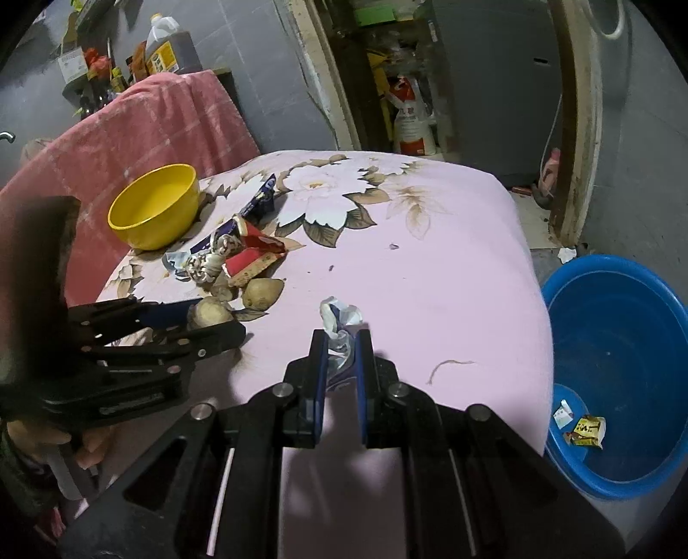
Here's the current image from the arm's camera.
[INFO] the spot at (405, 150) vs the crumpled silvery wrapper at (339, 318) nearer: The crumpled silvery wrapper at (339, 318)
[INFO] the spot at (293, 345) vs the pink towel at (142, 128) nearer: The spot at (293, 345)
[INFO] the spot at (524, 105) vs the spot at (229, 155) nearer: The spot at (229, 155)
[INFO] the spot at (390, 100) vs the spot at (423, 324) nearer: The spot at (423, 324)
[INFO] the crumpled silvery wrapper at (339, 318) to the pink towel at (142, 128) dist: 459 mm
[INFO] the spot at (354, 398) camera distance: 123 mm
